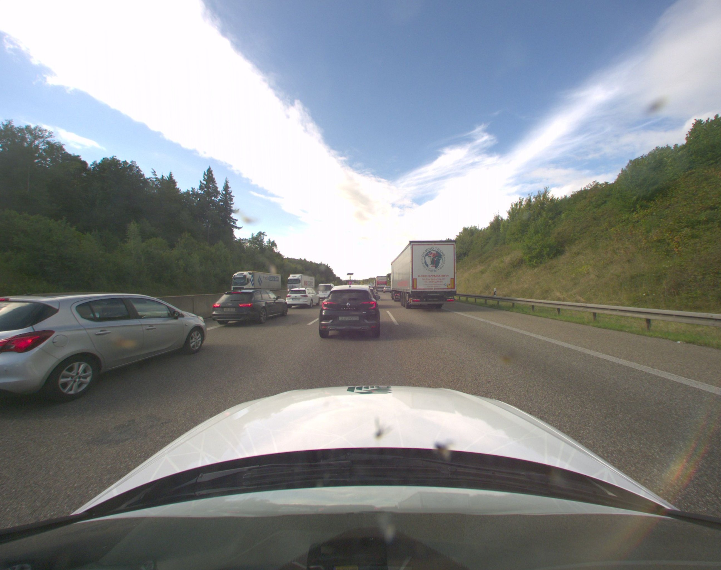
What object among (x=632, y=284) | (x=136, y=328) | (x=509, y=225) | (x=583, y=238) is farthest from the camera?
(x=509, y=225)

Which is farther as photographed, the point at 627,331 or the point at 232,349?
the point at 627,331

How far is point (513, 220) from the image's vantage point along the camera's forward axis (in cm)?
4736

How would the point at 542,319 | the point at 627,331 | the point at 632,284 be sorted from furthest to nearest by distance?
the point at 632,284
the point at 542,319
the point at 627,331

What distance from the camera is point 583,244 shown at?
22377 millimetres

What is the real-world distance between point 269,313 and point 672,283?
17372mm

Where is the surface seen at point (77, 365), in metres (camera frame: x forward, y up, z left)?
(3.87, -1.16, 4.14)

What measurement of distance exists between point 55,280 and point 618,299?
44.8 m

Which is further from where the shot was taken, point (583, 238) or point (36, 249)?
point (36, 249)

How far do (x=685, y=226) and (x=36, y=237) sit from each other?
51.5 m

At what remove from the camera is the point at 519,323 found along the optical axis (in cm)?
1033

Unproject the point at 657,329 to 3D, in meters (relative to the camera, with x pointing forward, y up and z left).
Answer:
(8.27, -1.41, -8.95)

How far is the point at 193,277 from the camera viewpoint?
50020 mm

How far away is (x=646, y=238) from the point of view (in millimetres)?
16329

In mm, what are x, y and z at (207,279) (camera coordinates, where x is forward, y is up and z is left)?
(48910, 795, 28683)

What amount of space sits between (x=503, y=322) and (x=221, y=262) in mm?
58682

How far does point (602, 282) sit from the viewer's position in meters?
15.4

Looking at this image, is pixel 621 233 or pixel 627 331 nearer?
pixel 627 331

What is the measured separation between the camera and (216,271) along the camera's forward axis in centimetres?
5266

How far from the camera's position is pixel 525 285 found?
2296cm

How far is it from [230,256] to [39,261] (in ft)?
131

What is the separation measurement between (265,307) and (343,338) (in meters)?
4.58

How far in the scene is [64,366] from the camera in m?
3.62
